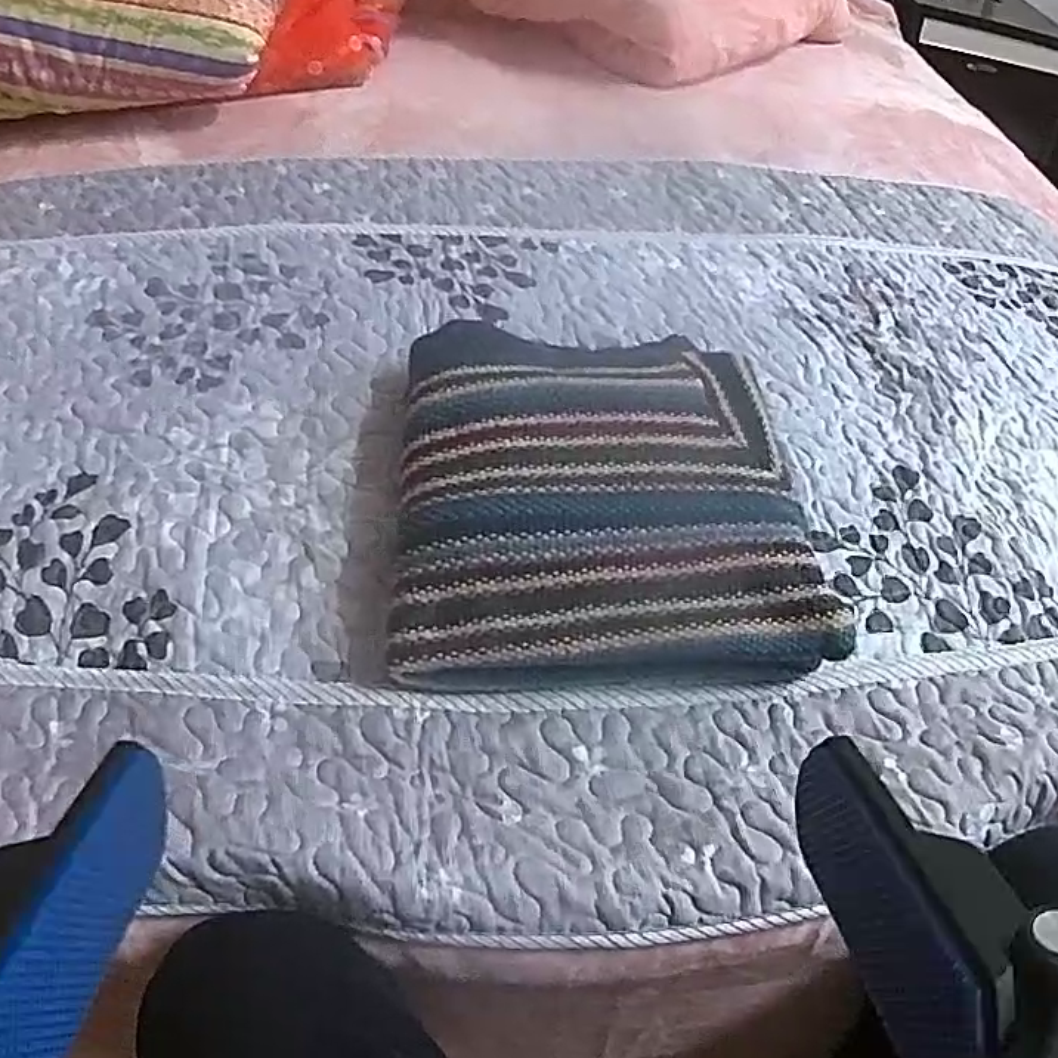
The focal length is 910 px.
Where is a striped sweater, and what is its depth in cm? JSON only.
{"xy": [599, 517], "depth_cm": 53.8}
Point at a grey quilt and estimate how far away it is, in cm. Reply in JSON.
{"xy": [8, 472], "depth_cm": 59.7}
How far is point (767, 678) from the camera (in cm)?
51.6
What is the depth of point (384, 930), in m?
0.411
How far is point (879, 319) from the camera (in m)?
0.763
